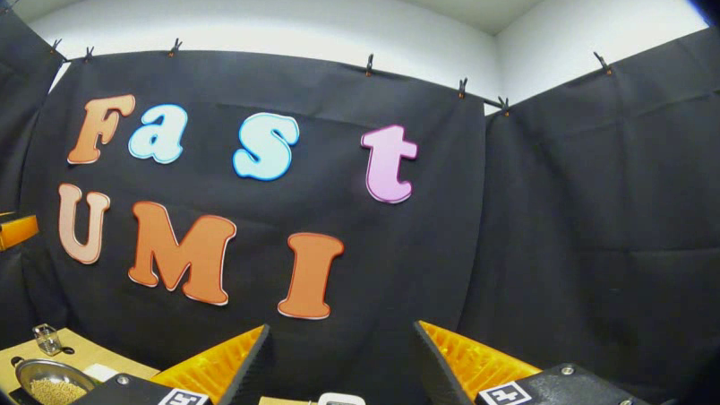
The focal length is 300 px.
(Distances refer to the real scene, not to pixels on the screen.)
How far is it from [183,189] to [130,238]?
24.7cm

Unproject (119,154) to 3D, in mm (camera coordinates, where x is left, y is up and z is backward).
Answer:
(749, 194, -693)

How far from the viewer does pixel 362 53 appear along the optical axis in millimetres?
1389

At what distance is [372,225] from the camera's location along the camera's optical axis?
0.815 meters

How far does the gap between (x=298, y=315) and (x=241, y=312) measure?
165 mm

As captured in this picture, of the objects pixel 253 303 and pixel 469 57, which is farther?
pixel 469 57

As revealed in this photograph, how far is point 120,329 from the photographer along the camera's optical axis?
24.88 inches

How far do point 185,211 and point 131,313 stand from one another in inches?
16.98

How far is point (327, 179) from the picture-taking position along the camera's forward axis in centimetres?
79.0

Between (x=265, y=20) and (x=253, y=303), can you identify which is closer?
(x=253, y=303)

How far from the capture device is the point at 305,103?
82.6 centimetres

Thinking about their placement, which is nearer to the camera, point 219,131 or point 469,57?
point 219,131

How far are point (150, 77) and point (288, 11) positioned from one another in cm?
97.3

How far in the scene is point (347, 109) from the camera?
840 mm

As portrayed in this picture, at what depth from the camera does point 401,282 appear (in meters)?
0.822

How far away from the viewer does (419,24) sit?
57.43 inches

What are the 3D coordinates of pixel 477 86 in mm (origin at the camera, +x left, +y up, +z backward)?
(-694, 767, -1503)

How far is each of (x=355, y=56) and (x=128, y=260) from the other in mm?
1448

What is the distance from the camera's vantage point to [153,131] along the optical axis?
0.731 meters

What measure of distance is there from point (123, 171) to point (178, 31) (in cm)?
117.2

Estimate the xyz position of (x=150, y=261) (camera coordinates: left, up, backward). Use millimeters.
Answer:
(597, -182, -676)
